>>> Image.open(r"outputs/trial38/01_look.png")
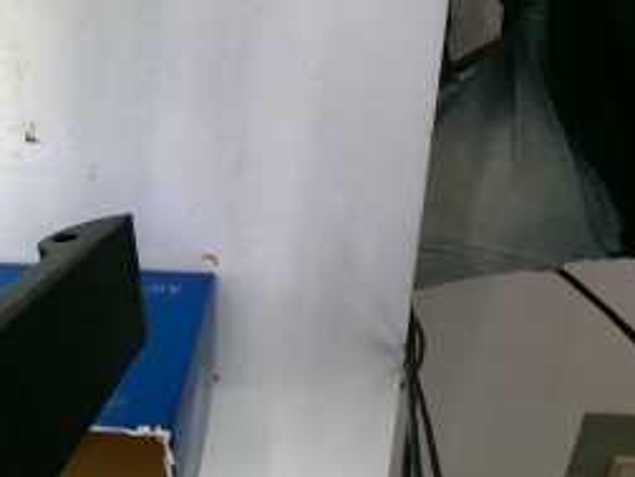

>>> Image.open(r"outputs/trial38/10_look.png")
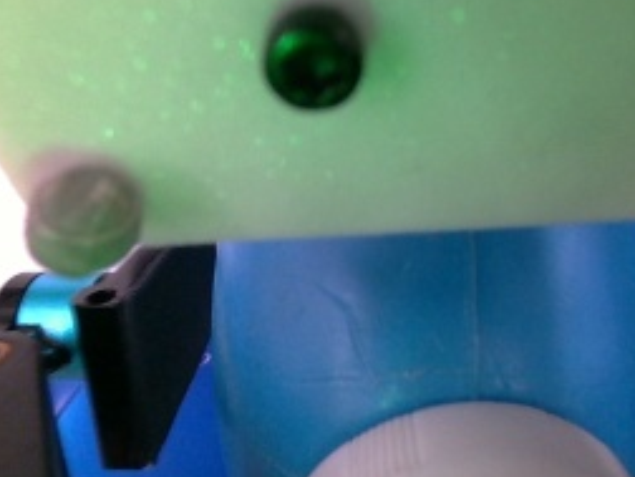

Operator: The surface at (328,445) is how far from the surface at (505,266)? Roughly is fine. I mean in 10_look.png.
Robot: 1 inch.
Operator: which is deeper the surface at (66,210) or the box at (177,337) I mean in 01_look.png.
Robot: The surface at (66,210).
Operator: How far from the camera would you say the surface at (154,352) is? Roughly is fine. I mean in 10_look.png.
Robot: 3 inches.
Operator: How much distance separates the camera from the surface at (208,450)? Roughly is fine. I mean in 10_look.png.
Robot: 10 inches.
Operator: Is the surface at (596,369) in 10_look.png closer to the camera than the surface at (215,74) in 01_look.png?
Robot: Yes.
